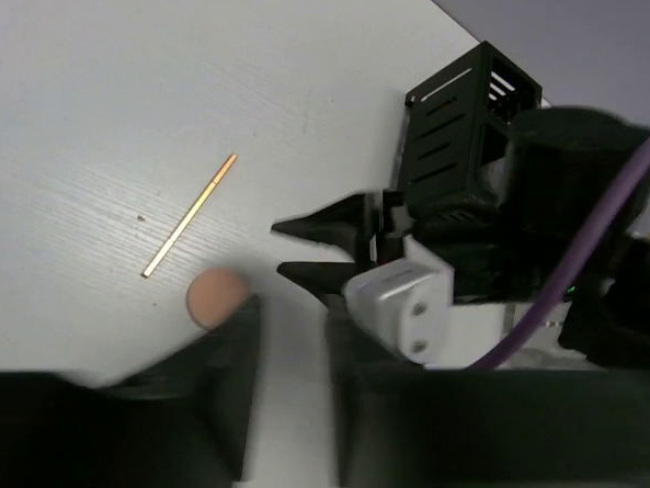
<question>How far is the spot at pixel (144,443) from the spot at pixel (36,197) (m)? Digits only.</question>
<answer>0.373</answer>
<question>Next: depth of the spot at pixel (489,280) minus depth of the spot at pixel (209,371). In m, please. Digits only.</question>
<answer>0.187</answer>
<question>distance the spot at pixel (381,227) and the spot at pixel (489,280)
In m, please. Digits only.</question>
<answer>0.073</answer>
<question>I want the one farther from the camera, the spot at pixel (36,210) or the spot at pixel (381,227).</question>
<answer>spot at pixel (36,210)</answer>
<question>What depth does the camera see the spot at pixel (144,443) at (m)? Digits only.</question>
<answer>0.051</answer>
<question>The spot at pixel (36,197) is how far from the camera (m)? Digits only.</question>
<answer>0.348</answer>
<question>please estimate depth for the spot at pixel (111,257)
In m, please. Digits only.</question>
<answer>0.370</answer>
